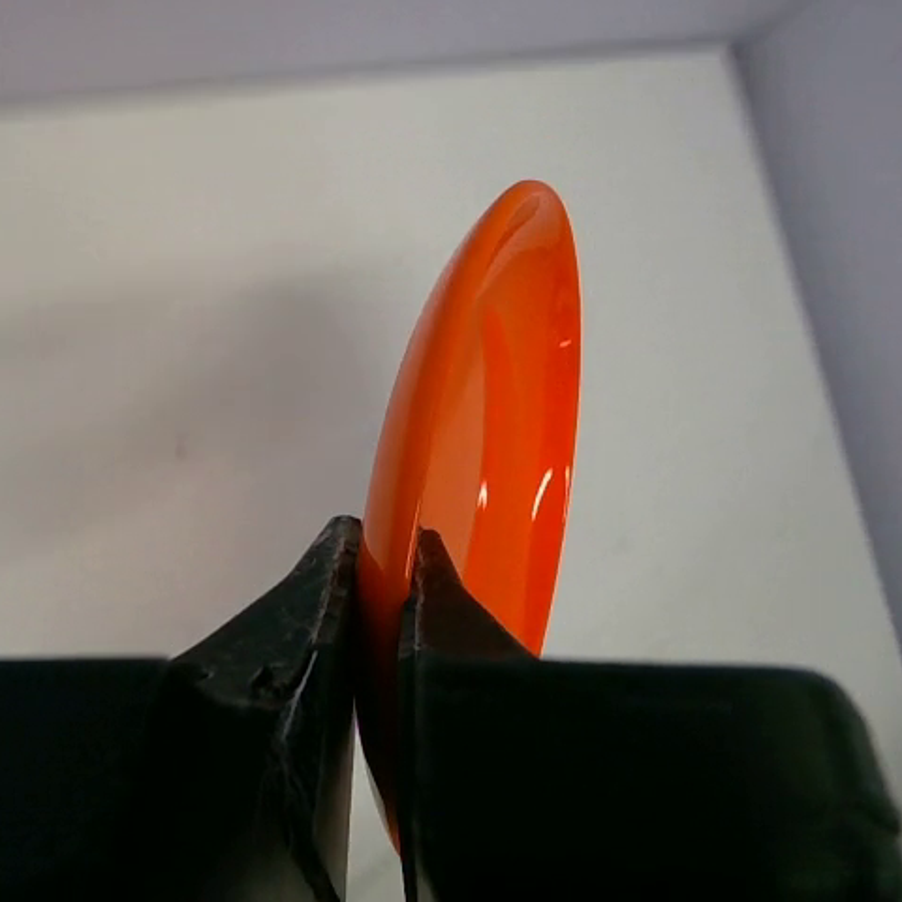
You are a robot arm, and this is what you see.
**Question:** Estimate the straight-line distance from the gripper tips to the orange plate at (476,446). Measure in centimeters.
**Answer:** 6.4 cm.

